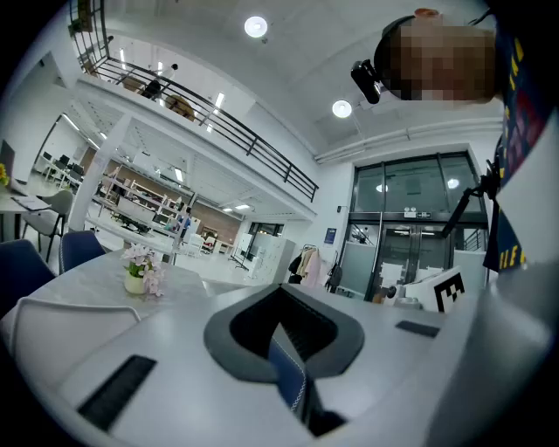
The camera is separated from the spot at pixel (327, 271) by 9.7 feet.
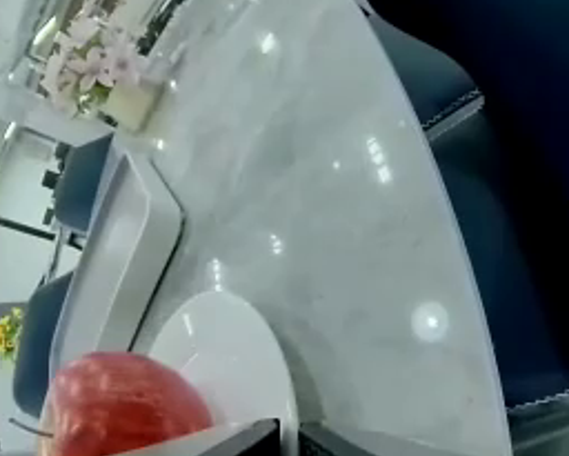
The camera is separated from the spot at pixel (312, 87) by 0.7 feet.
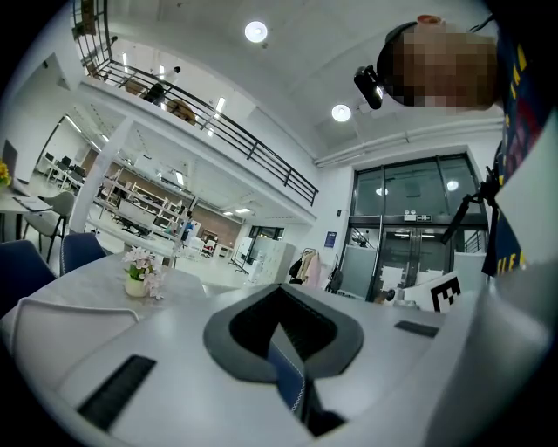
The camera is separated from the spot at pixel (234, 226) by 19.1 feet.
